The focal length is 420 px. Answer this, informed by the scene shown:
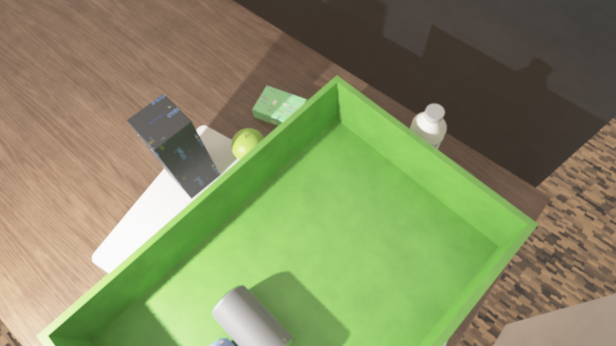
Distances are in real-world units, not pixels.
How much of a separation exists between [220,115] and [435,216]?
1.517ft

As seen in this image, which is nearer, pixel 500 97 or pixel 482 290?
pixel 482 290

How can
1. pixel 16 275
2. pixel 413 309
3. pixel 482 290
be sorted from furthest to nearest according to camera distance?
1. pixel 16 275
2. pixel 413 309
3. pixel 482 290

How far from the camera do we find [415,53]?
3.326ft

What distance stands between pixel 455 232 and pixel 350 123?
27.6cm

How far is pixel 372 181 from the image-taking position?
0.784m

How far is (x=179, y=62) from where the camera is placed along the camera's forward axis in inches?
36.58

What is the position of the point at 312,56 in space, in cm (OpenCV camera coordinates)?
(1.0, -25.5, 92.2)

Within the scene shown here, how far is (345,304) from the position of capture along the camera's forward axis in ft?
2.272

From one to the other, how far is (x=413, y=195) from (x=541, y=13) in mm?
384

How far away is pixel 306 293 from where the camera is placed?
70.2 centimetres

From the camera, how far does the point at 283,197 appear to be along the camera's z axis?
2.551 feet

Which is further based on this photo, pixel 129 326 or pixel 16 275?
pixel 16 275

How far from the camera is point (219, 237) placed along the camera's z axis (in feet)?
2.461

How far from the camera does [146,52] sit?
0.945m

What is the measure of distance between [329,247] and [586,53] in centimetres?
55.7

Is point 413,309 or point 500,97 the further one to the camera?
point 500,97

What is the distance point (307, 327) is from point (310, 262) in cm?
10.4

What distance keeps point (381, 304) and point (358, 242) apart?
0.110 m

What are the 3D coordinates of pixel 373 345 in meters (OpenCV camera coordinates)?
(0.103, 0.270, 0.664)

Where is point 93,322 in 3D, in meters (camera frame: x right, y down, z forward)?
(-0.327, 0.229, 0.651)

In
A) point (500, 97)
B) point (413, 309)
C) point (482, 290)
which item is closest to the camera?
point (482, 290)

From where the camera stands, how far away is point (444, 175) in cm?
69.4
